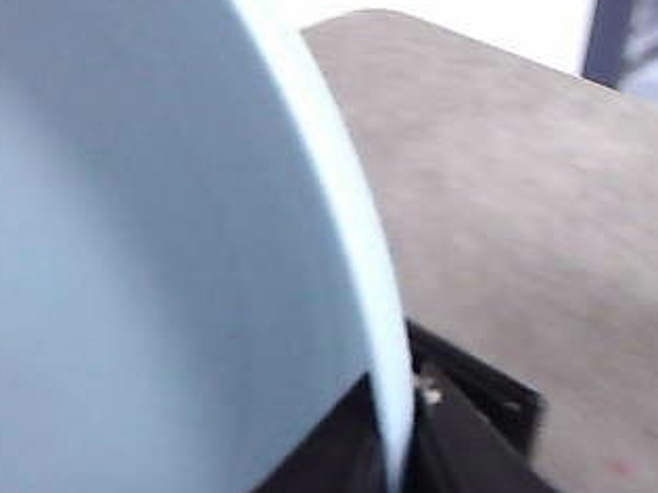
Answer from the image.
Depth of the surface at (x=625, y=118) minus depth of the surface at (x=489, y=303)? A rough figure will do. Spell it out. twenty-five centimetres
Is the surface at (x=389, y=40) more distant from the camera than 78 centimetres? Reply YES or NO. YES
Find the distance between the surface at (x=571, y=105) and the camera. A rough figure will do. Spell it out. ninety-one centimetres
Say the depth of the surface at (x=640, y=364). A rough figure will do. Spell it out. sixty centimetres
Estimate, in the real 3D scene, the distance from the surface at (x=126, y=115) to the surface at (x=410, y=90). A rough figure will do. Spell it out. seventy-eight centimetres
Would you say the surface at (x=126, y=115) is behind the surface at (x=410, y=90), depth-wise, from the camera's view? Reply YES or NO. NO
